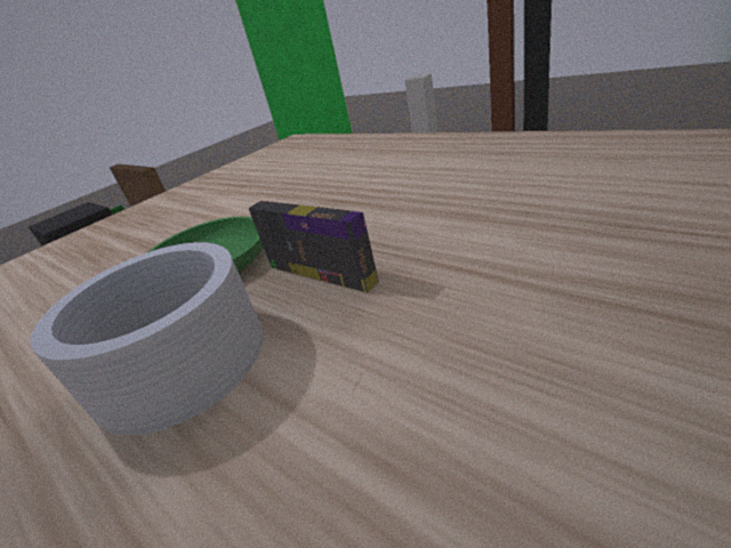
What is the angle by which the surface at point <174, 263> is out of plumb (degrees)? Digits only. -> 0
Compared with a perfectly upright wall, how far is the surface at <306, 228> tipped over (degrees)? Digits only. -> 0
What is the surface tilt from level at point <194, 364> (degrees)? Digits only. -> 90
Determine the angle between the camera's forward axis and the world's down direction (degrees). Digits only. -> 58
